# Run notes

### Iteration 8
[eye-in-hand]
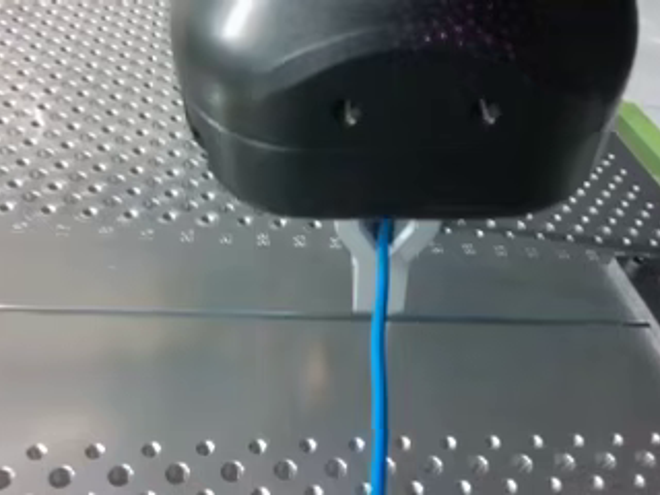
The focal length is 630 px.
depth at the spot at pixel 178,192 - 0.354 m
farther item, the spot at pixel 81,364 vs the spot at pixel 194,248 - the spot at pixel 194,248
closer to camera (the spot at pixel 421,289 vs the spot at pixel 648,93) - the spot at pixel 421,289

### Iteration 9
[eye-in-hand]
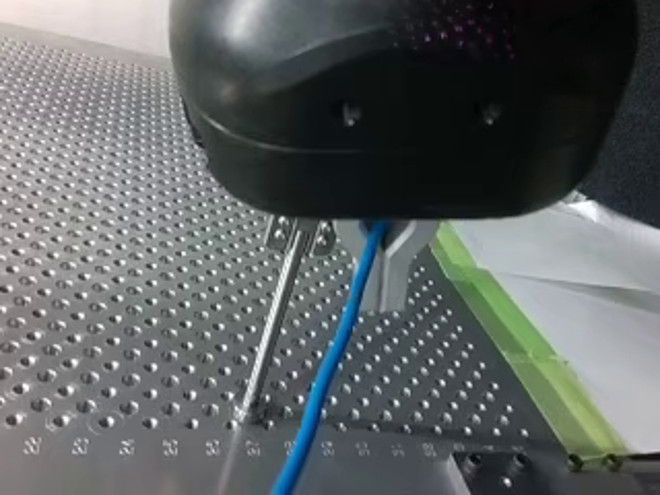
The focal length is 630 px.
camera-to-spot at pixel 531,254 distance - 0.633 m

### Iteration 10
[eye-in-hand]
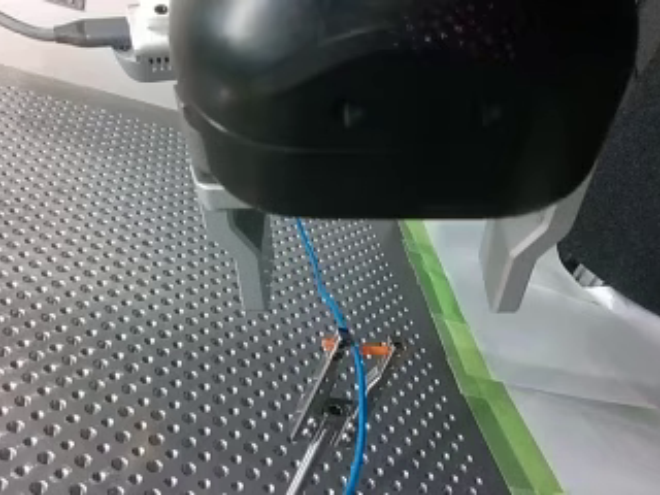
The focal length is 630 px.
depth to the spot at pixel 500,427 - 0.511 m

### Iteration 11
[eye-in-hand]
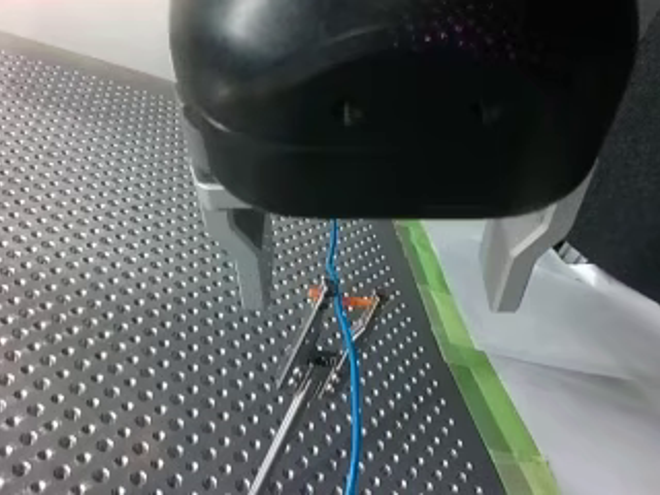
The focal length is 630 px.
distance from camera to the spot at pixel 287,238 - 0.621 m
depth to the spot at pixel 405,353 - 0.533 m
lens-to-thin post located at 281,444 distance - 0.318 m

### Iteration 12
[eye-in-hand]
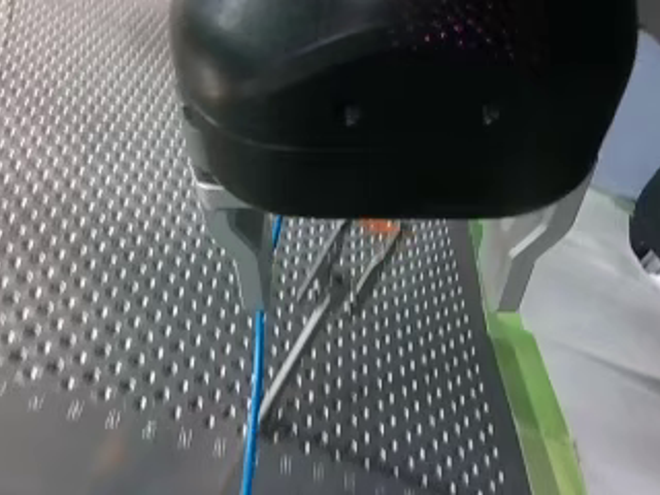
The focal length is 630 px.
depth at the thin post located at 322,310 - 0.315 m
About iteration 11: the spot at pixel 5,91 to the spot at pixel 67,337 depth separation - 0.244 m
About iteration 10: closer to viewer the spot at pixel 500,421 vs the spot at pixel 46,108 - the spot at pixel 500,421
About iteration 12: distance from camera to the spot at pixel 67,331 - 0.370 m
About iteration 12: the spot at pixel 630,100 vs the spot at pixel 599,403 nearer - the spot at pixel 599,403
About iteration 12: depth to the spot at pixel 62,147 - 0.507 m
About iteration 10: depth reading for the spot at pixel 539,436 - 0.522 m
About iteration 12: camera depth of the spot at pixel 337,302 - 0.315 m
